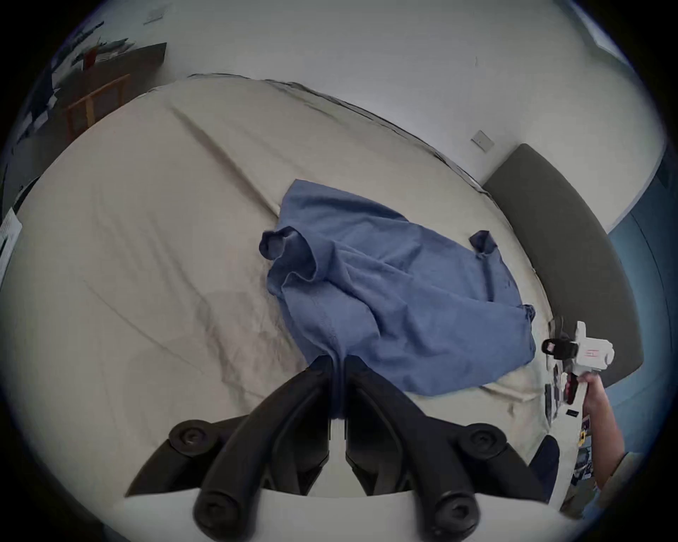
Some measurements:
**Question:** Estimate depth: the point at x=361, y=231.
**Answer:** Around 0.267 m.

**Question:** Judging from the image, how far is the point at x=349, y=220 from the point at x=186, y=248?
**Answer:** Straight line: 0.210 m.

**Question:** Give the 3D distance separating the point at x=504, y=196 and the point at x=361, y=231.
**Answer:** roughly 1.353 m

